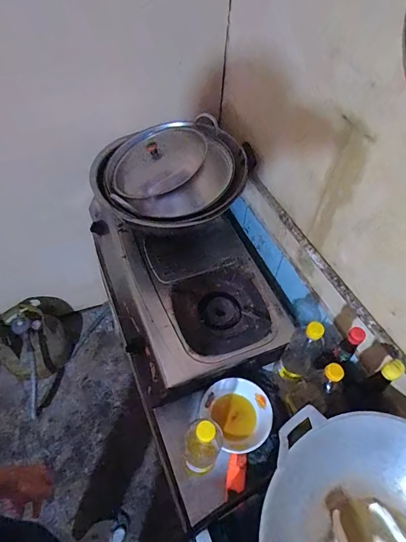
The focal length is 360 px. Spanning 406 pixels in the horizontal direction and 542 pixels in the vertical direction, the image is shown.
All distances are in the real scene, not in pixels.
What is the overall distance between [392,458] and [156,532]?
2.903 ft

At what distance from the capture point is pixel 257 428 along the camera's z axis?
0.791 metres

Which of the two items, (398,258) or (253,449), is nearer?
(398,258)

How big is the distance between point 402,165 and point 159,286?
0.575 m

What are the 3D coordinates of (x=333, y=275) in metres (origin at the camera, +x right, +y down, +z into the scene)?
(0.290, 0.010, 0.803)

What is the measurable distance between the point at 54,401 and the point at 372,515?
3.673 ft

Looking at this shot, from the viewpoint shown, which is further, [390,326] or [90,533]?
[90,533]

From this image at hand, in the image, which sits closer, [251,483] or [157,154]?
[251,483]

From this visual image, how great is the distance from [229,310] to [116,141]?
564 mm

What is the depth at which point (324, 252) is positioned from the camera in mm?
818

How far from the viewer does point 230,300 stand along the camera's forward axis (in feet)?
2.956

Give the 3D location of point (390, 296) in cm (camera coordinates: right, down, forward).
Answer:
(36.1, 5.0, 69.2)

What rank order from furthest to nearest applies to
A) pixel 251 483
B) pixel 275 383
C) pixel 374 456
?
pixel 275 383, pixel 251 483, pixel 374 456

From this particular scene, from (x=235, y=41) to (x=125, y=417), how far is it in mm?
1335

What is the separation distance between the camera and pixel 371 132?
2.113 ft

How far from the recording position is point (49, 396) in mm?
1361

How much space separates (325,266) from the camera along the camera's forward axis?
2.684 feet

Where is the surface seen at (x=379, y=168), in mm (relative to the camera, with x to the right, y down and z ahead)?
(318, -186, 649)

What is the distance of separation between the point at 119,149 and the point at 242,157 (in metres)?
0.342

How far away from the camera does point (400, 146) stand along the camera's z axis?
0.591 metres

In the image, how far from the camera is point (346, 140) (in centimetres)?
71.3

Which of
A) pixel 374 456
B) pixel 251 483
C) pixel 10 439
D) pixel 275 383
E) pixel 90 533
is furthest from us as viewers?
pixel 10 439

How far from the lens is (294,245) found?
37.76 inches
